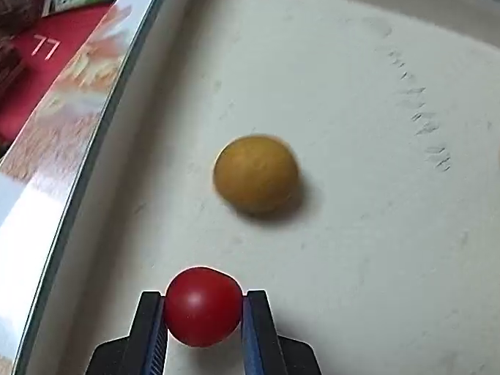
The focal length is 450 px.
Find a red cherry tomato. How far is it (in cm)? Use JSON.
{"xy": [201, 301], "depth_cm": 11.1}
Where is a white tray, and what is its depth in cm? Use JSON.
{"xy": [438, 288], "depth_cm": 14.7}
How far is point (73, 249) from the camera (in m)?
0.138
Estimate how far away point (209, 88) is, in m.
0.179
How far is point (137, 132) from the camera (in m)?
0.171
